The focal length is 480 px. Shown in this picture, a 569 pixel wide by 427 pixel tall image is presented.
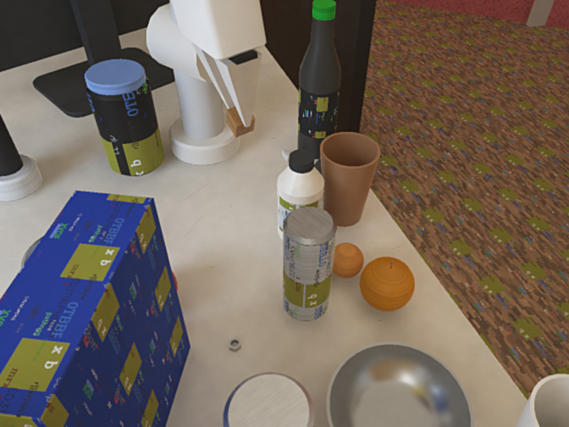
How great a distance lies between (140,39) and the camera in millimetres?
1064

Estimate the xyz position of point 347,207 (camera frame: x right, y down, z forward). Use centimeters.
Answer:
(8.2, -0.7, 62.4)

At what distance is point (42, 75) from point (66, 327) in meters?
0.777

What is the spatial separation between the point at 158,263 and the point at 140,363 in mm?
78

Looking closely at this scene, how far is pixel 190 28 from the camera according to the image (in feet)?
1.471

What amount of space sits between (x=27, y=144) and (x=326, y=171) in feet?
1.628

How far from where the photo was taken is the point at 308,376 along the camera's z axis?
49.7cm

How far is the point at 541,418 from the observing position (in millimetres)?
415

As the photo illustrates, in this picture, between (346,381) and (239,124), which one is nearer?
(346,381)

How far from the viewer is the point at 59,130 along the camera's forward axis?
2.663 ft

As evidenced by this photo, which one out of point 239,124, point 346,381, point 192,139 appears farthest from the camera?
point 192,139

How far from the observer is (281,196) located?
0.585 metres

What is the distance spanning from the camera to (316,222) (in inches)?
18.49

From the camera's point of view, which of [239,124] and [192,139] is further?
[192,139]

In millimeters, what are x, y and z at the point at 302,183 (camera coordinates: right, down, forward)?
(22, -35, 566)

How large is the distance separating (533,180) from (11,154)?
1.607 m

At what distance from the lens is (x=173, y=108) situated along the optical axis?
866 millimetres

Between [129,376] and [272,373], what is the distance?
0.344 ft

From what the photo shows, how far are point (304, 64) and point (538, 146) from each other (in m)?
1.504

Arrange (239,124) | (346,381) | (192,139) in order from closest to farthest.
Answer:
(346,381)
(239,124)
(192,139)

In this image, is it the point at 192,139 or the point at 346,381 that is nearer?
the point at 346,381

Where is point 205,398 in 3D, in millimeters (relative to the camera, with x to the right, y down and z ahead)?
(-78, 183, 482)

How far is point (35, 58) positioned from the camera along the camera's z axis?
0.817 m
